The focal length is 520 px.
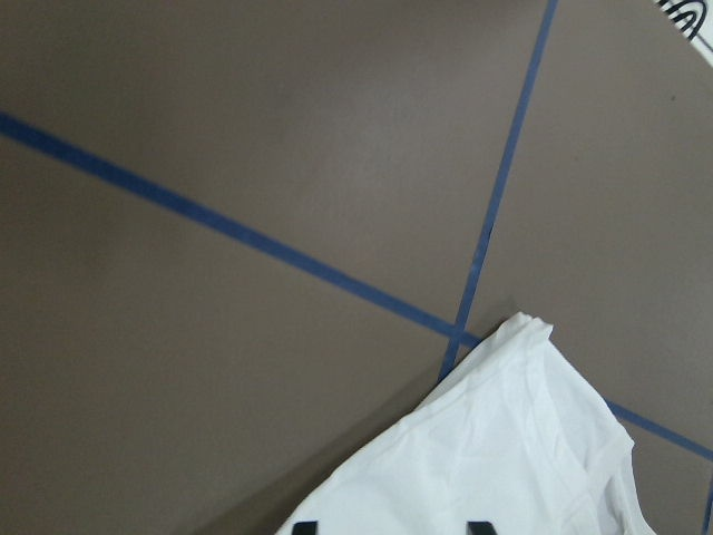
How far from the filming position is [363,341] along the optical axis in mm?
325

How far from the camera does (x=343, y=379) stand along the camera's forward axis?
316 mm

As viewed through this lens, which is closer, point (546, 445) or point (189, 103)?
point (189, 103)

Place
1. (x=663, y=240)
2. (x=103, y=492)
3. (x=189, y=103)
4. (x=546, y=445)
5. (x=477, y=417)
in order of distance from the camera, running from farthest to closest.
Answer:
(x=663, y=240) > (x=546, y=445) > (x=477, y=417) > (x=189, y=103) > (x=103, y=492)

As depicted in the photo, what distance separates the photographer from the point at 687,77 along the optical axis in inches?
21.33

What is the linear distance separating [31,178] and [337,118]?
169 mm

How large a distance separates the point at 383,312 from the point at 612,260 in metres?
0.246

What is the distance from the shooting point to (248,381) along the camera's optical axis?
286 millimetres

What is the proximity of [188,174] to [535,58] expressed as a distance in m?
0.299

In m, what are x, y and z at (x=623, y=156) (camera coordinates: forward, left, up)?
(0.476, -0.245, 0.105)

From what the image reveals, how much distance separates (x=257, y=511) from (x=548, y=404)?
0.235m

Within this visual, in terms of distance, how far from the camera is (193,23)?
0.916 feet

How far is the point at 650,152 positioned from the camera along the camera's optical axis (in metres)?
0.499

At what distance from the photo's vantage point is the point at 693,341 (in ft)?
1.732

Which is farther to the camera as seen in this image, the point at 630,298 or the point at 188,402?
the point at 630,298

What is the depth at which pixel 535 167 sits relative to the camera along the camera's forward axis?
414 millimetres

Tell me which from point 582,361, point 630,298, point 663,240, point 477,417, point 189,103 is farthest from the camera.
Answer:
point 663,240

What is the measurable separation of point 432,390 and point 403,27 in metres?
0.248

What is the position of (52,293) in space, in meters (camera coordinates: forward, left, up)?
(0.240, 0.141, -0.011)

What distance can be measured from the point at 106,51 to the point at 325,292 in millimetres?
171

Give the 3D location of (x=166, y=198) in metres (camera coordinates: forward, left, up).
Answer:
(0.268, 0.098, 0.037)

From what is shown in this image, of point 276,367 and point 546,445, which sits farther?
point 546,445

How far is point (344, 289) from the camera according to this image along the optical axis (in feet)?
1.049
